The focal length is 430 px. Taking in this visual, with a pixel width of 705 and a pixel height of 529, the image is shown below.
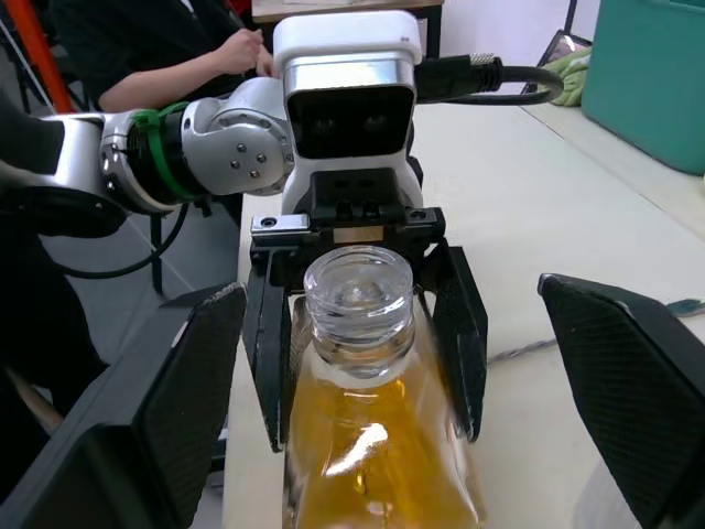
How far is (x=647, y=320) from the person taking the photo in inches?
2.74

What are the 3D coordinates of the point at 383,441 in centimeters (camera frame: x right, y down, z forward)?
(0.8, 4.7, 11.2)

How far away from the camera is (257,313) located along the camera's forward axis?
0.470 feet

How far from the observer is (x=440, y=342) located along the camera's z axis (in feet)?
0.506

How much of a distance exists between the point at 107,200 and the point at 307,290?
0.682 feet

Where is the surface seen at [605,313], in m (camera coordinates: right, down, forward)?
(0.045, 0.009, 0.076)

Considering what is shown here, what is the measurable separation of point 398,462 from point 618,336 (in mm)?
64

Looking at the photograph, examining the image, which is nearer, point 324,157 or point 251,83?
point 324,157

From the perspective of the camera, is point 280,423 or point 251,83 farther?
point 251,83

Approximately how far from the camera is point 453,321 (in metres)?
0.151

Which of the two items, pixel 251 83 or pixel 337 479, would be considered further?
pixel 251 83

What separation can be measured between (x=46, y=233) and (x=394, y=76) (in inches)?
10.13

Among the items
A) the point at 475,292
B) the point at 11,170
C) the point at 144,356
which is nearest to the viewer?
the point at 144,356

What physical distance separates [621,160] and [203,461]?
0.546 metres

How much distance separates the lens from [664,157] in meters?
0.444

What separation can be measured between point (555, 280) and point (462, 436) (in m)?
0.056

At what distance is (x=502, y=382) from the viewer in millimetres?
260

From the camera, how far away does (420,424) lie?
11.4 cm

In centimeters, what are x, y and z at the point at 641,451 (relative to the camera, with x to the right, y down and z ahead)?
(4.6, 3.0, 6.8)

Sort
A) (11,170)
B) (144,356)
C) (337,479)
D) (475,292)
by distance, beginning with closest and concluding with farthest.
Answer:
1. (144,356)
2. (337,479)
3. (475,292)
4. (11,170)

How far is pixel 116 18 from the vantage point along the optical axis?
0.862 meters

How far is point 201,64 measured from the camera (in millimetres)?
898

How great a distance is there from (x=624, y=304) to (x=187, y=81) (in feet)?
3.268
